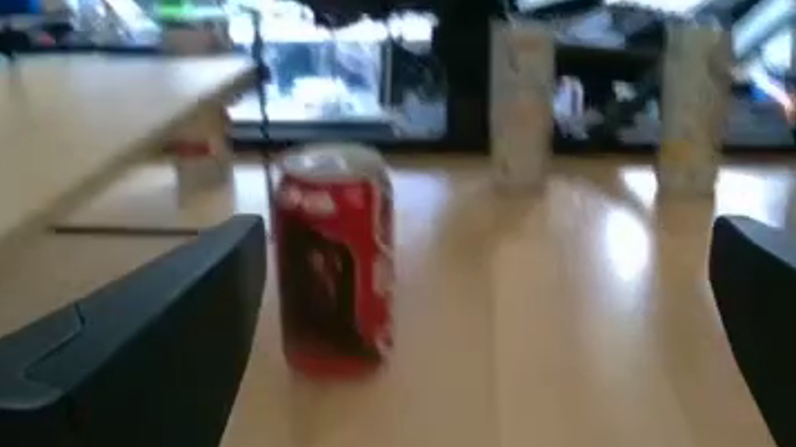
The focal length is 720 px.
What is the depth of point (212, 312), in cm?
8.6
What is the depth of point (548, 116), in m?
0.66
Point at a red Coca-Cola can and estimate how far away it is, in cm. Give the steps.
Location: (334, 185)
Edges: (333, 145), (333, 376)
Apparent size = 376 - 145 = 231 px
Actual size: about 12.9 cm
Depth = focal length * actual size / apparent size = 720 * 12.9 / 231 = 40.2 cm
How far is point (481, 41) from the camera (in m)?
0.74
